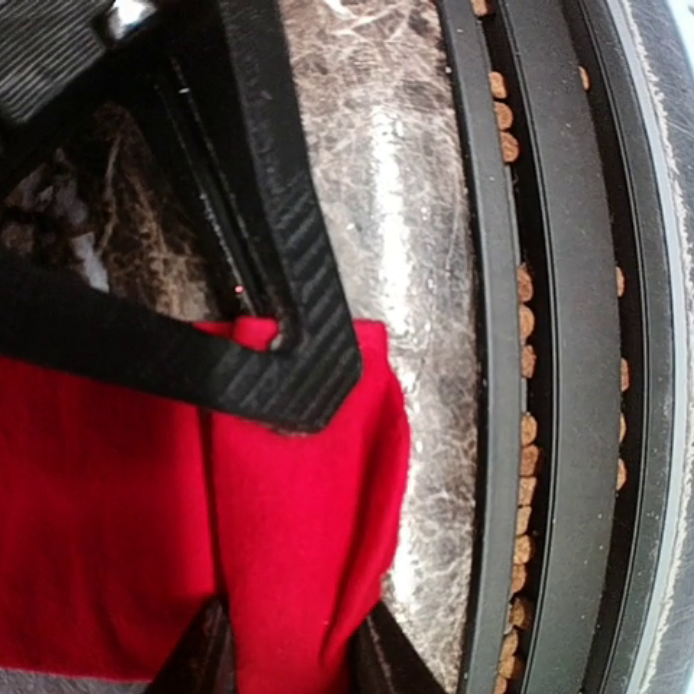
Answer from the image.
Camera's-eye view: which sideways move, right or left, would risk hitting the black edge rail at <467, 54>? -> right
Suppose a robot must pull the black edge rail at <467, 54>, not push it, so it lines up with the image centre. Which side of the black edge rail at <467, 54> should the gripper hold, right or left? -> left
